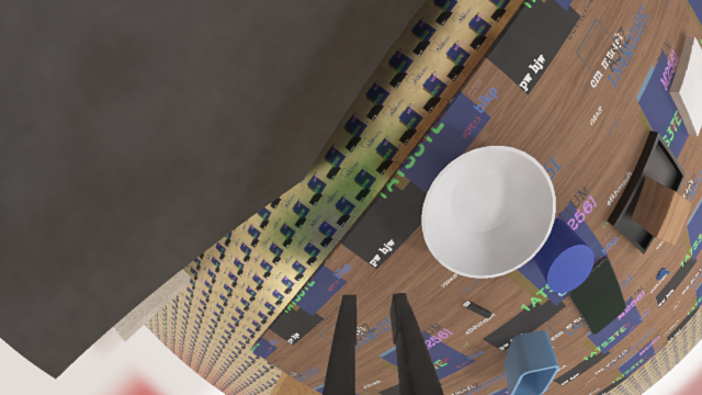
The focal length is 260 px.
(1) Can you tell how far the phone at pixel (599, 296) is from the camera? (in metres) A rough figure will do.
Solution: The camera is separated from the phone at pixel (599, 296) by 0.22 m.
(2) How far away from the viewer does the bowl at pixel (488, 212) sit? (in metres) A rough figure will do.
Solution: Looking through the camera, the bowl at pixel (488, 212) is about 0.24 m away.
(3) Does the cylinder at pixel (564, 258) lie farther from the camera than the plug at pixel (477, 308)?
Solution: No.
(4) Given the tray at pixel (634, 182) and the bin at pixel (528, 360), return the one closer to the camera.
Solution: In the depth comparison of the tray at pixel (634, 182) and the bin at pixel (528, 360), the closer one is the tray.
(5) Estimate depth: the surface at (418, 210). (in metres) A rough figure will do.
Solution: The surface at (418, 210) sits 0.26 m from the camera.
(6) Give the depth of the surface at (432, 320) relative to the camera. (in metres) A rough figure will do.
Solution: From where the picture was taken, the surface at (432, 320) is about 0.31 m away.
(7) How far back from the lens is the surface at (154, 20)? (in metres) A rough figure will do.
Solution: The surface at (154, 20) is at a depth of 0.14 m.
